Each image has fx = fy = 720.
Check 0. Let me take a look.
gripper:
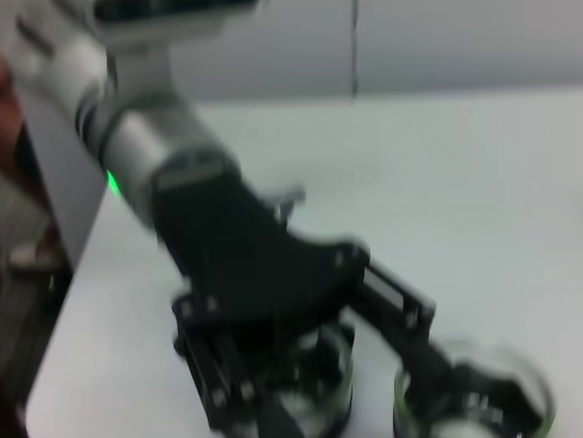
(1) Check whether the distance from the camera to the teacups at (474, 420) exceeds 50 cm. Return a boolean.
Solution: false
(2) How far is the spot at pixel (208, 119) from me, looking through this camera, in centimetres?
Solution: 64.8 cm
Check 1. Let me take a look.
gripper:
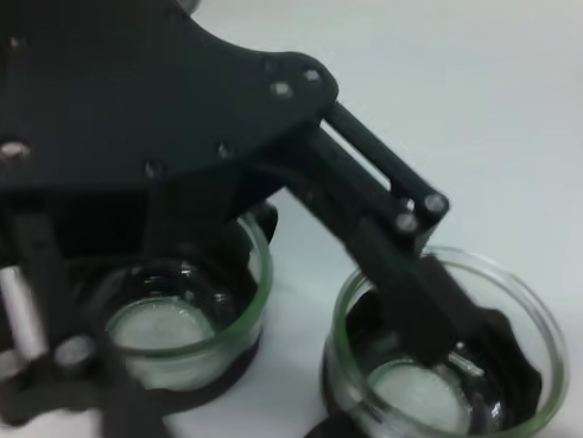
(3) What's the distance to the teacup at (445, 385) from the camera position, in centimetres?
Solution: 26.5 cm
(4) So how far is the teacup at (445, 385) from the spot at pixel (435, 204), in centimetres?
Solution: 11.8 cm
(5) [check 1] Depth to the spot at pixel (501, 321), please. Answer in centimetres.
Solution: 24.0 cm
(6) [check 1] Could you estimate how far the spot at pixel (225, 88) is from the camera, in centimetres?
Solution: 16.5 cm
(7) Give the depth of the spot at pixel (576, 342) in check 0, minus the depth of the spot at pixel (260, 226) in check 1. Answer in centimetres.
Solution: 12.6 cm
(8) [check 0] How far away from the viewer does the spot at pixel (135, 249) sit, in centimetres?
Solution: 50.7 cm
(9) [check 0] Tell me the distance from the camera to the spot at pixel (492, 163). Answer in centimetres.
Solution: 56.1 cm
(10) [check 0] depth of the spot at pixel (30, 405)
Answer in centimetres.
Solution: 40.3 cm
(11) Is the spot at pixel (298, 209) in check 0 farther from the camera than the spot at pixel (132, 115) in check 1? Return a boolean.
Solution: true
